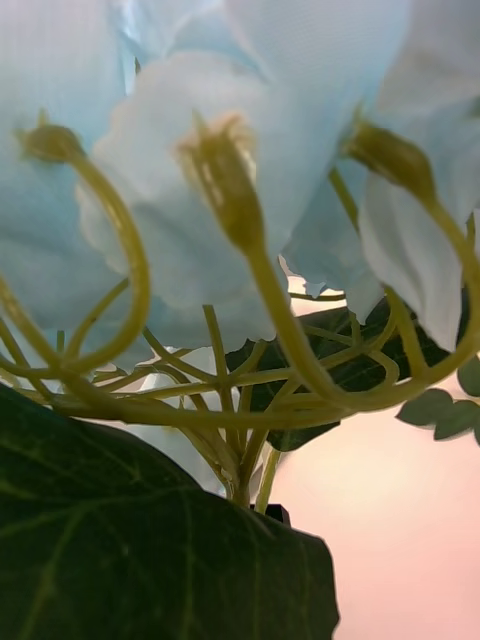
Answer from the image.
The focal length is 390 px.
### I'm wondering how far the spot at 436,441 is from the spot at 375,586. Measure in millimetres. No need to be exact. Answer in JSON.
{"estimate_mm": 165}

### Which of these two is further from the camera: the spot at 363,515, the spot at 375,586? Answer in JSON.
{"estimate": "spot at 363,515"}

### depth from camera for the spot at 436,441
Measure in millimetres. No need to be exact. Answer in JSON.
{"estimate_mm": 442}

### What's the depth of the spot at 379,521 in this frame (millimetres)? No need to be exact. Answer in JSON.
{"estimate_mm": 426}

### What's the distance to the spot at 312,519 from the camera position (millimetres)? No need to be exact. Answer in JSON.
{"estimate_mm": 487}

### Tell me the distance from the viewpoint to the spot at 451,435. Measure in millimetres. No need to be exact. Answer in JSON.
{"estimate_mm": 433}

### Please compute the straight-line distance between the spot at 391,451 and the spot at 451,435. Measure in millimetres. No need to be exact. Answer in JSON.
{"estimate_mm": 72}

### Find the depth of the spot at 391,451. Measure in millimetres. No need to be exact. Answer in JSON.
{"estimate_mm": 474}

